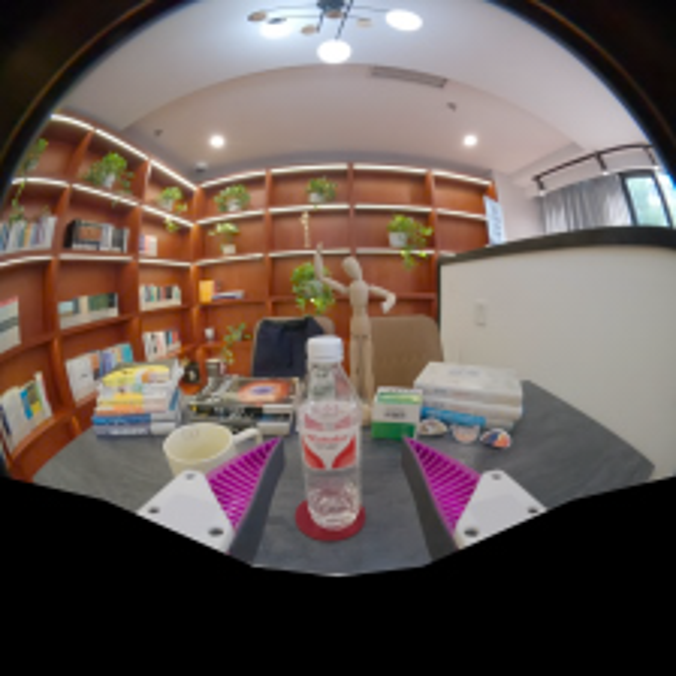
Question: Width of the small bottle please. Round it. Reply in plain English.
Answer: The true width of the small bottle is 0.06 m.

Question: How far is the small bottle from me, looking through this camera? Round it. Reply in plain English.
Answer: The depth at the small bottle is 0.22 m.

